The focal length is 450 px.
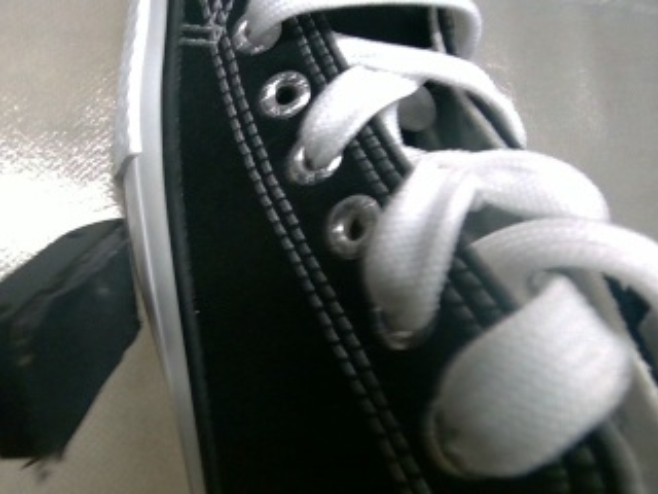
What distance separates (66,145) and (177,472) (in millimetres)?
93

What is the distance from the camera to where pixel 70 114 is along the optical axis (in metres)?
0.12

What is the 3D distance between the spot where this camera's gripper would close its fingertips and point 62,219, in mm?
69

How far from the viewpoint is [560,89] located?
187mm

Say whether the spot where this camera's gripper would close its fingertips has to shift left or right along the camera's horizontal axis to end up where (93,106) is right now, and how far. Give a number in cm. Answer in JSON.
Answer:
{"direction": "left", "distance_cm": 6.4}

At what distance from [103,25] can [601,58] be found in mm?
197

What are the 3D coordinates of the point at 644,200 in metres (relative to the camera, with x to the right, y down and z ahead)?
(0.135, -0.020, 0.198)

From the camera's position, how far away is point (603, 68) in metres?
0.20

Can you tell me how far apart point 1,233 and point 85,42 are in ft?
0.19

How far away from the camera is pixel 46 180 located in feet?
0.37

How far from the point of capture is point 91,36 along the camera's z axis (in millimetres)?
121

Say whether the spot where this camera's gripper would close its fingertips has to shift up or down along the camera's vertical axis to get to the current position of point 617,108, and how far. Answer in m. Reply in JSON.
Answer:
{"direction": "up", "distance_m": 0.055}

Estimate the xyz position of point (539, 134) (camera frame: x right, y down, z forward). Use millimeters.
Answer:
(83, -44, 180)

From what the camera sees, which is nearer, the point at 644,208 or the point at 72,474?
the point at 72,474

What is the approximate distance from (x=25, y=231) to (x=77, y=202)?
14mm

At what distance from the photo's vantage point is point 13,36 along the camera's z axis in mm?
114

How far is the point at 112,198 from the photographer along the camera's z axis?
0.12 metres

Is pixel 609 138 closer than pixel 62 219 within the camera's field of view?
No

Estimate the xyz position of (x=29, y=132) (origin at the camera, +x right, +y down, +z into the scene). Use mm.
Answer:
(-79, -30, 113)

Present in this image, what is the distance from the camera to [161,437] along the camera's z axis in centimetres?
11.7

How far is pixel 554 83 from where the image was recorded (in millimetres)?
187

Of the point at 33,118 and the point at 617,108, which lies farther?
the point at 617,108

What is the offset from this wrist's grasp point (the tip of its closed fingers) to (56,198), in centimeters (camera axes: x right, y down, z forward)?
(-7.1, -0.8, 0.6)
